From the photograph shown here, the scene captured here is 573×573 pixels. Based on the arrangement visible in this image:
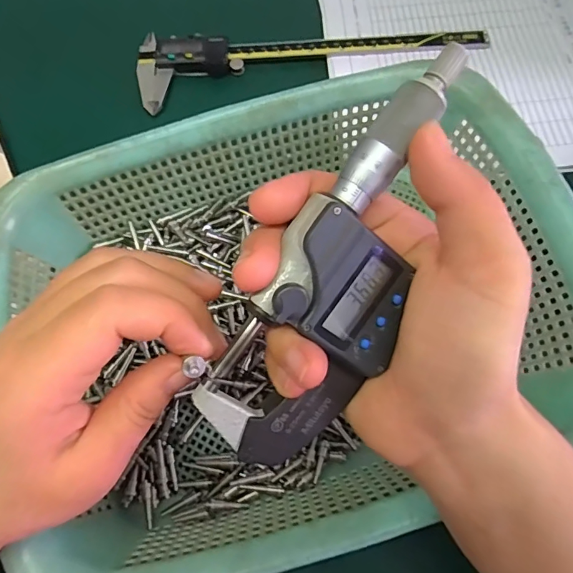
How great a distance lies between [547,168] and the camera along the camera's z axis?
23.2 centimetres

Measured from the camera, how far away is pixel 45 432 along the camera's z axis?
144 mm

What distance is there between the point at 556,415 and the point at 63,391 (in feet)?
0.731

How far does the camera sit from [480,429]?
144 millimetres

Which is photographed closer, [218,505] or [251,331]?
[251,331]

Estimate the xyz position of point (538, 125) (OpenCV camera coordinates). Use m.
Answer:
(0.187, -0.119, 0.338)

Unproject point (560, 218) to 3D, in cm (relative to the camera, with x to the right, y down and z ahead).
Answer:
(13.8, -3.4, 22.9)

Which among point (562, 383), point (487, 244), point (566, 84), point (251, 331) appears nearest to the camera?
point (487, 244)

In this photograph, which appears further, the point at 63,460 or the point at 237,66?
the point at 237,66

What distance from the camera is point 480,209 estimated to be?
13.8 centimetres

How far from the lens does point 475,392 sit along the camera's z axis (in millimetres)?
139

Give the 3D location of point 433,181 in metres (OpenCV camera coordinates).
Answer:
(0.047, -0.033, 0.145)

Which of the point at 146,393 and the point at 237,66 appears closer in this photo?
the point at 146,393

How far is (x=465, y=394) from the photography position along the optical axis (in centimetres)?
13.9

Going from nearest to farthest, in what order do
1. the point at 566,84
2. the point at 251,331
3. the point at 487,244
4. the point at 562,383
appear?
the point at 487,244 → the point at 251,331 → the point at 562,383 → the point at 566,84

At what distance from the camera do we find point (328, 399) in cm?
17.3

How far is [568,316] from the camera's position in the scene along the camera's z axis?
232 mm

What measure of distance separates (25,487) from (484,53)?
41.0cm

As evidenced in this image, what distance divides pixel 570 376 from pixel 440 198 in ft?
0.480

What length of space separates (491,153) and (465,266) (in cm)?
14.3

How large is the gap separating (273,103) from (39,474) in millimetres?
210

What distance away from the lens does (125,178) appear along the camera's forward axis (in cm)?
27.0
